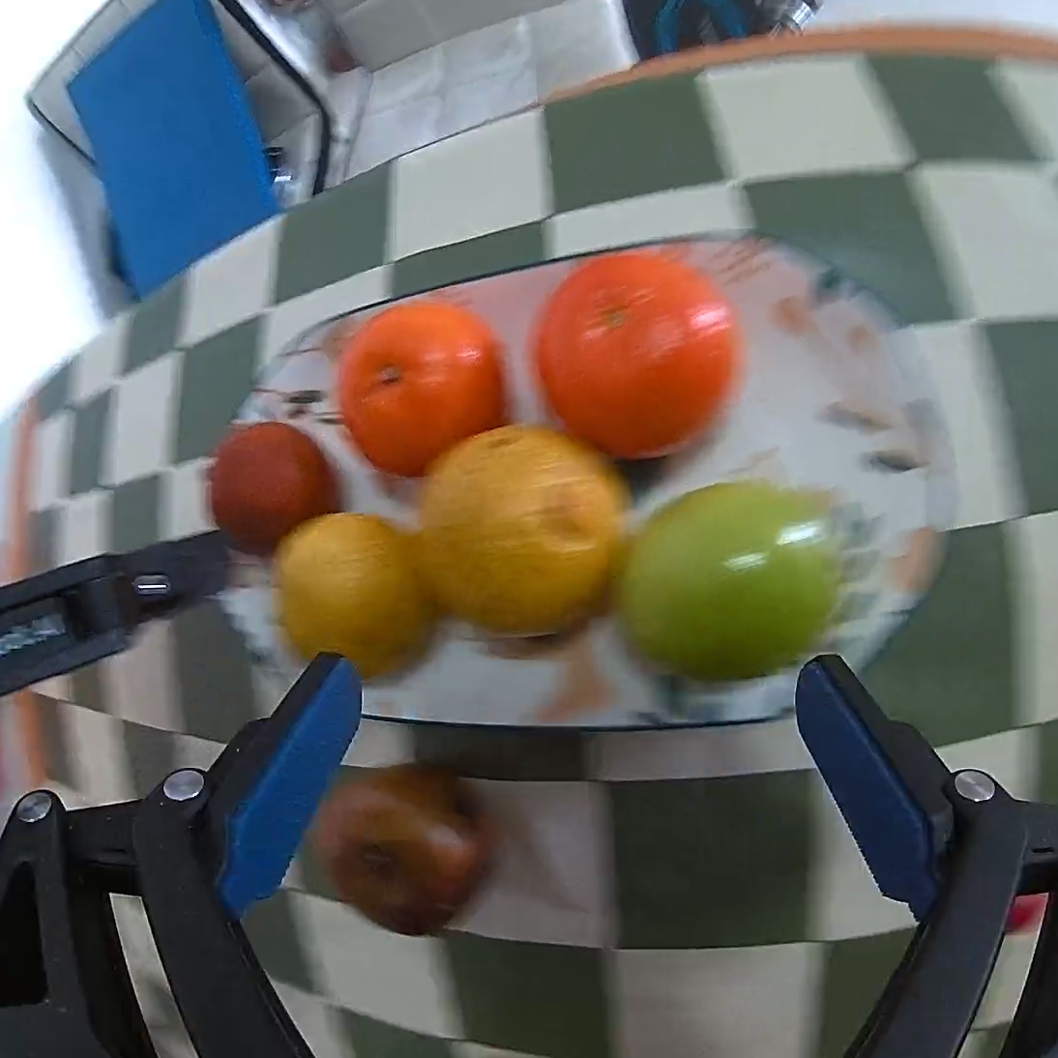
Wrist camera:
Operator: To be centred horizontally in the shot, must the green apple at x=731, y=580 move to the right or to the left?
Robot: left
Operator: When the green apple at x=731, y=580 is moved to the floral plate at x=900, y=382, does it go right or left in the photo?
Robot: right
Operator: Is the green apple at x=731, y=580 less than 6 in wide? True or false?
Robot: true
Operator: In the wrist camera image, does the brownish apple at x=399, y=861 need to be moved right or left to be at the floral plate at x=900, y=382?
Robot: right
